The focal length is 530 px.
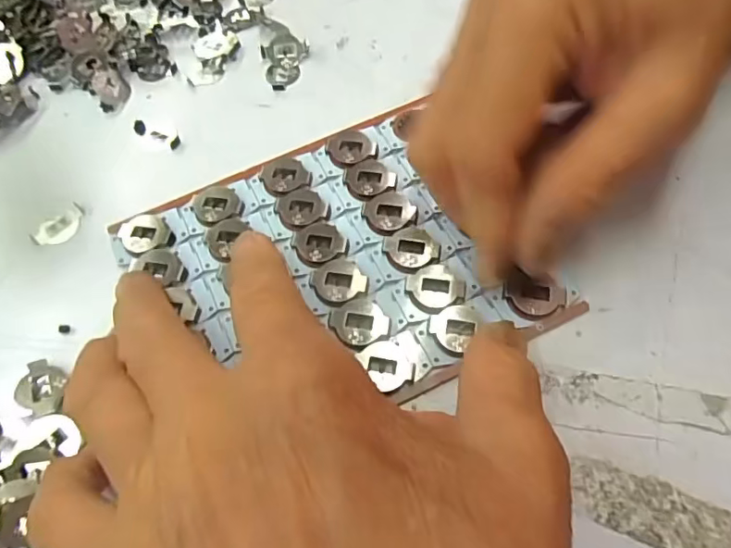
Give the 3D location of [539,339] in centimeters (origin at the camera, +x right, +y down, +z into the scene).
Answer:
(6.1, 2.3, 18.7)

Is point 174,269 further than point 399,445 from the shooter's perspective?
Yes

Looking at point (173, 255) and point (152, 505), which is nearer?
point (152, 505)

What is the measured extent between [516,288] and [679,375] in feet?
0.197

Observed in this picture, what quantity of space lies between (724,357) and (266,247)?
0.162 metres

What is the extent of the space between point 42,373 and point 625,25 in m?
0.218

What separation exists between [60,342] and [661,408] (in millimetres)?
212

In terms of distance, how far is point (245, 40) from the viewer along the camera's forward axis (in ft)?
0.874

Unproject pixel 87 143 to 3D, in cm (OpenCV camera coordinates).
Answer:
(-12.7, -6.0, 24.3)

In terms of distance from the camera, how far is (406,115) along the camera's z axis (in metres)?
0.234

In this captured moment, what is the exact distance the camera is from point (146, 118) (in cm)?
24.6

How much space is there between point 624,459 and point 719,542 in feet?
0.105

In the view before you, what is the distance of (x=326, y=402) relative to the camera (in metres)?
0.108

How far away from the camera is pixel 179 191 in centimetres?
22.4

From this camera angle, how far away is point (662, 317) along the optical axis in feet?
0.616

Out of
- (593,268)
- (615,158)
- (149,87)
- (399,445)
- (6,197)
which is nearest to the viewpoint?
(399,445)

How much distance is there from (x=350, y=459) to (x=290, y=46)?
8.42 inches

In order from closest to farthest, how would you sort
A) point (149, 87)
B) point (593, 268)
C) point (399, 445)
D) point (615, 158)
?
point (399, 445)
point (615, 158)
point (593, 268)
point (149, 87)

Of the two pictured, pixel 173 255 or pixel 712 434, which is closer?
pixel 712 434

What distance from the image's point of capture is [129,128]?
0.802 feet

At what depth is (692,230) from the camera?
0.198 metres

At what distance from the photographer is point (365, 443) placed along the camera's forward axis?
10.4 centimetres

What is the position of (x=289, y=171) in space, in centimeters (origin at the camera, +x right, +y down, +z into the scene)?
(-3.2, -4.2, 22.0)
